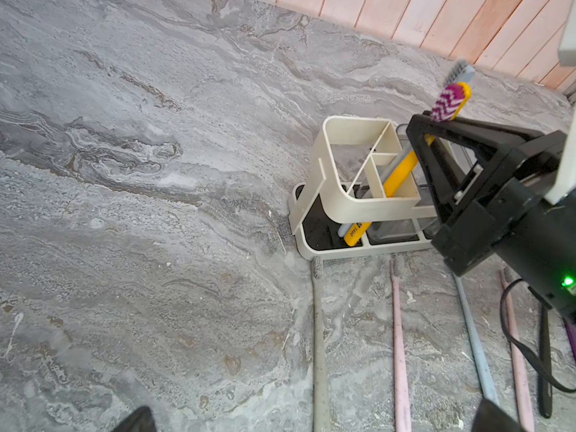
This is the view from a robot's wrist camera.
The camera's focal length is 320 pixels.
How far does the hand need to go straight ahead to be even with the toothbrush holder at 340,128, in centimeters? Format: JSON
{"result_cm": 21}
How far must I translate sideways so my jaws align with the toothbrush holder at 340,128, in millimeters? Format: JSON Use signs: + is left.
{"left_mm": -22}
